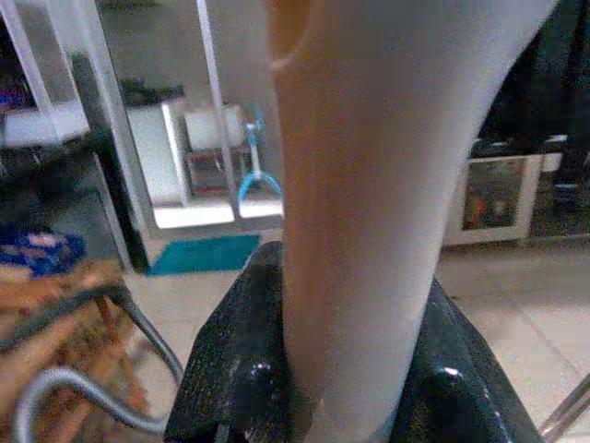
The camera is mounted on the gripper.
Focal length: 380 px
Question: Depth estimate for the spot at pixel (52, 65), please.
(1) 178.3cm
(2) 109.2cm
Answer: (2) 109.2cm

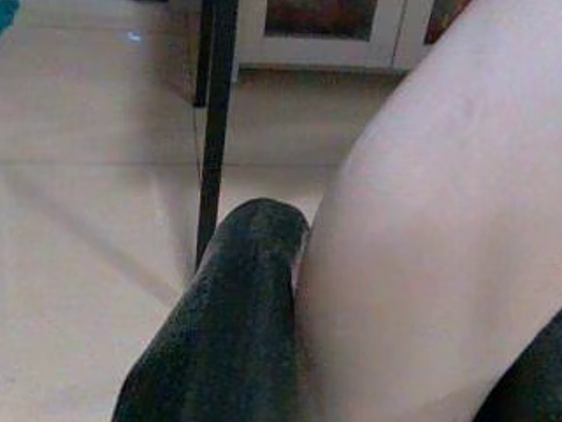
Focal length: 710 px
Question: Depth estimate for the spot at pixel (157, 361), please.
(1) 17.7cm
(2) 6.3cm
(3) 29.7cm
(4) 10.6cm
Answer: (2) 6.3cm

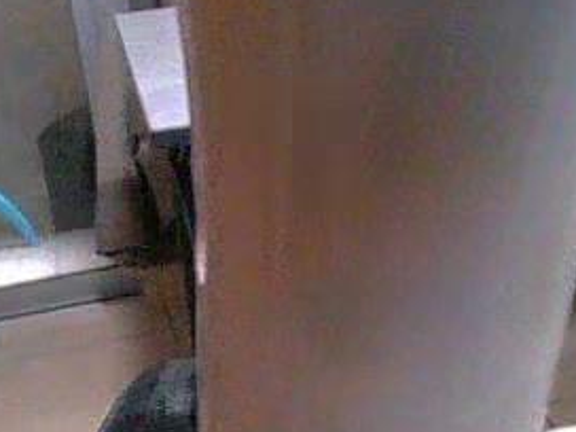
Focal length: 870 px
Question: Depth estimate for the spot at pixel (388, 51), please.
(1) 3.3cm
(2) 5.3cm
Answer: (2) 5.3cm

